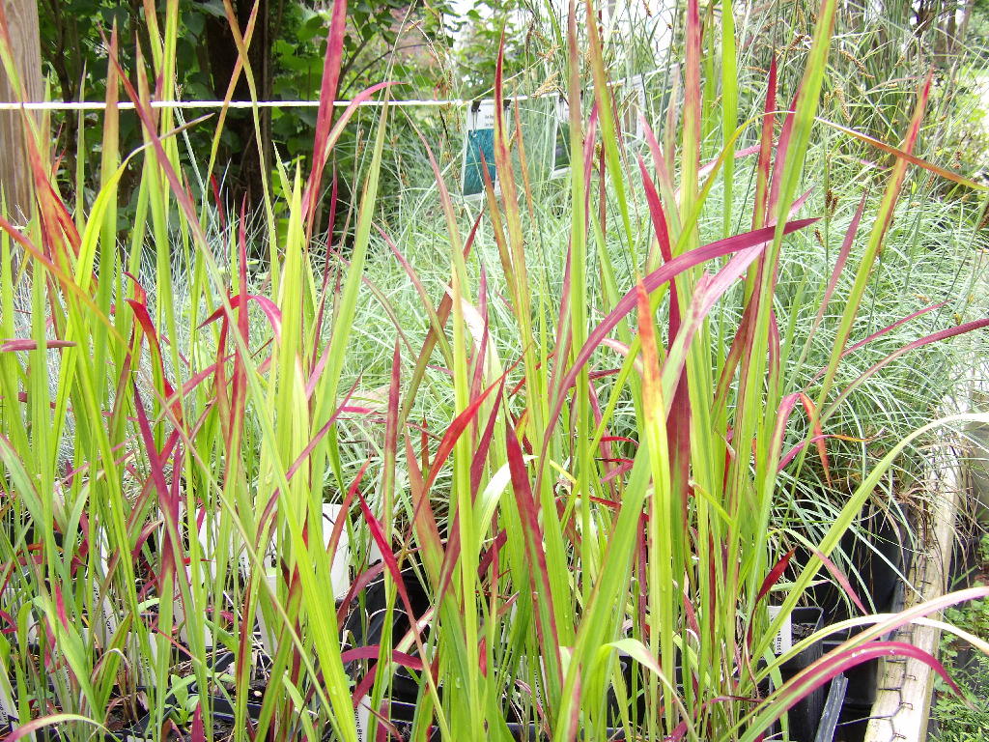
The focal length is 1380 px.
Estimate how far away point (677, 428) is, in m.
0.955
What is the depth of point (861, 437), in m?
1.569
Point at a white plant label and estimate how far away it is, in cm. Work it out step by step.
Position in the image: (339, 554)
Edge pixels: (327, 502), (343, 598)
Size in the image = √((343 - 327)² + (598 - 502)²) = 97 px
Physical size ≈ 8.9 cm
Distance = focal length × physical size / size in the image = 1380 × 8.9 / 97 = 126.6 cm
